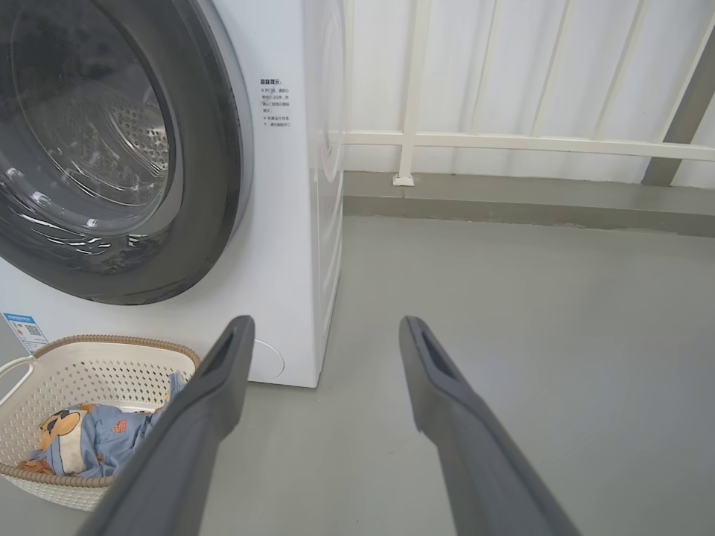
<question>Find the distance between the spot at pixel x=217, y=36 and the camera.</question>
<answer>12.3 in</answer>
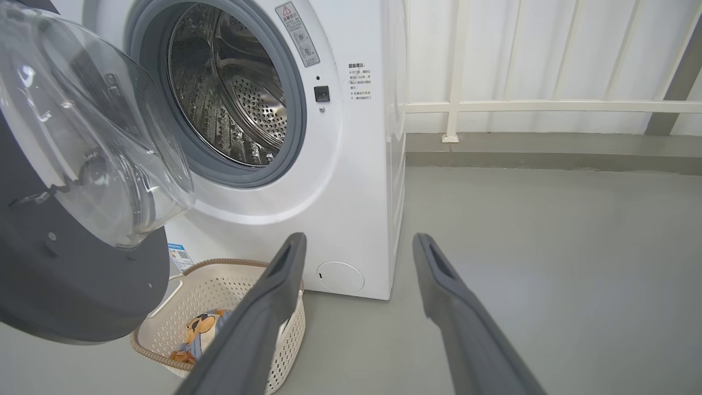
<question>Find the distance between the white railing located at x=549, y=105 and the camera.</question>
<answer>40.0 in</answer>
